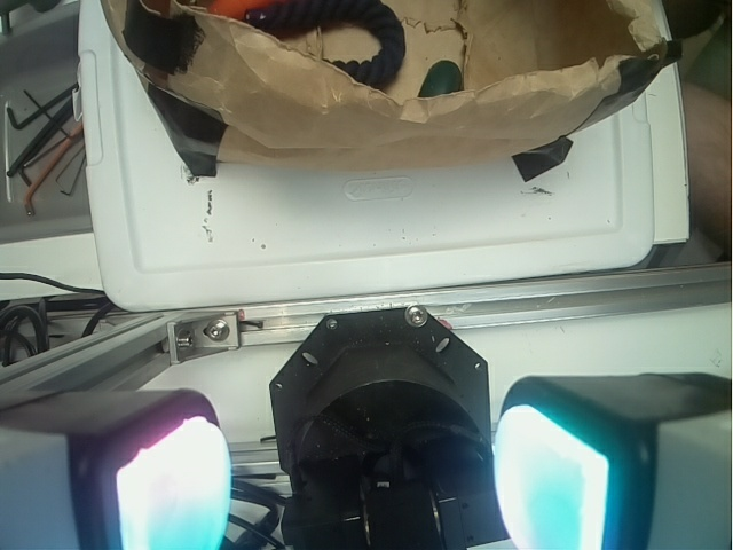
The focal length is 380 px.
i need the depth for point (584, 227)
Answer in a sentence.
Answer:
The depth is 11.5 in.
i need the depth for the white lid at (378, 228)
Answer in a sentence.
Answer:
The depth is 11.5 in.
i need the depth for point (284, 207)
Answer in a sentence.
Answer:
The depth is 11.5 in.
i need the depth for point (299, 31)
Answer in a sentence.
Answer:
The depth is 10.6 in.
